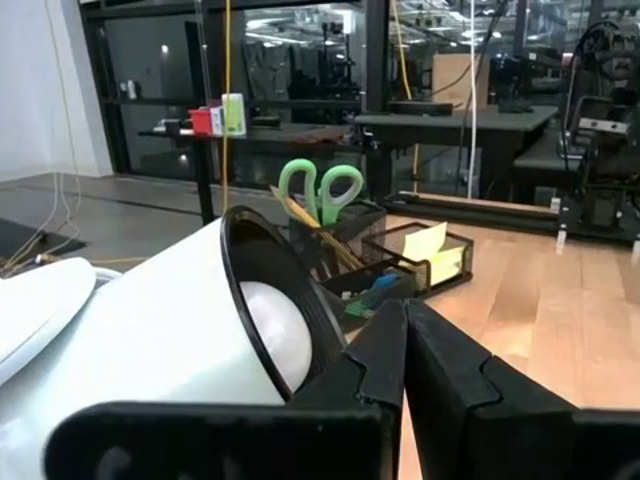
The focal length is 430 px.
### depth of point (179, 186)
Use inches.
Around 176.8 inches.

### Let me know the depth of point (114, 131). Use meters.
I'd say 4.806 meters.

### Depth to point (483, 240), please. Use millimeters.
666 millimeters.

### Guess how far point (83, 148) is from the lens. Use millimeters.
It's 4611 millimeters away.

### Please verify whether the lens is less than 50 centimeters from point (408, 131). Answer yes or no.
no

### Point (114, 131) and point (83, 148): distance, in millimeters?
approx 367 millimeters

